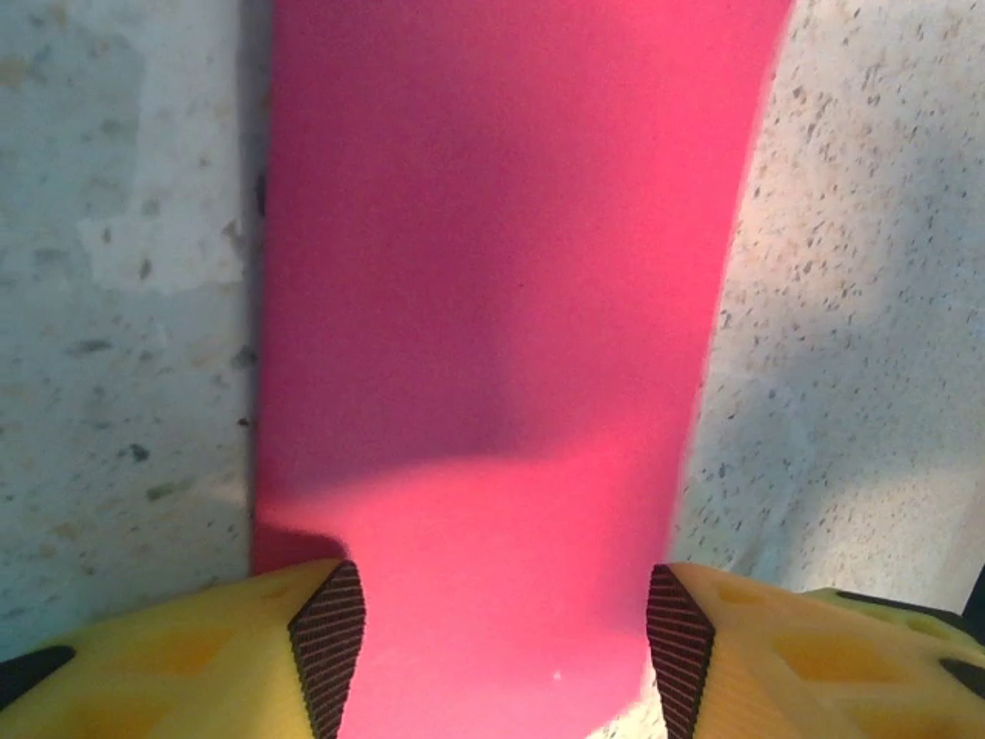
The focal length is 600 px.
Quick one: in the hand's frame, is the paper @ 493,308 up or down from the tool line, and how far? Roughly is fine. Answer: up by 40 mm
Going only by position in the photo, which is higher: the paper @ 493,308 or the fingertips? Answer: the paper @ 493,308
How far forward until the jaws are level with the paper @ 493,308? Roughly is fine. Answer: 18 mm
